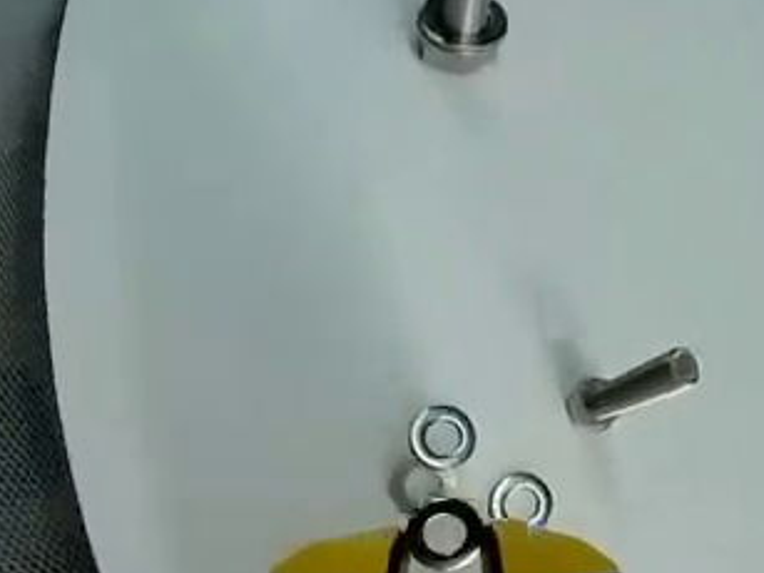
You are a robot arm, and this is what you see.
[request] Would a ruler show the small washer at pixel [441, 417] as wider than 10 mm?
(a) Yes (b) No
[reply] (a)
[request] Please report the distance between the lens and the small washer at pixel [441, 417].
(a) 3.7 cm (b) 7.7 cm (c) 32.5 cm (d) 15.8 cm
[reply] (d)
